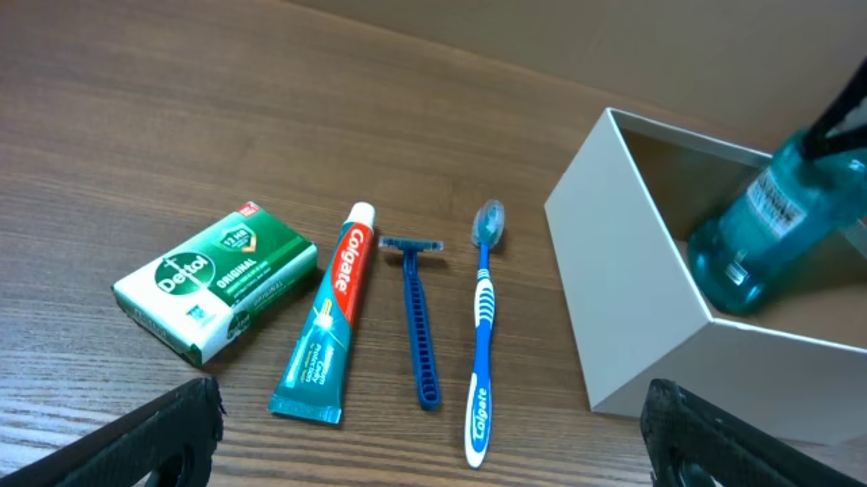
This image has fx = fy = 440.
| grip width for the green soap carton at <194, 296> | 53 mm |
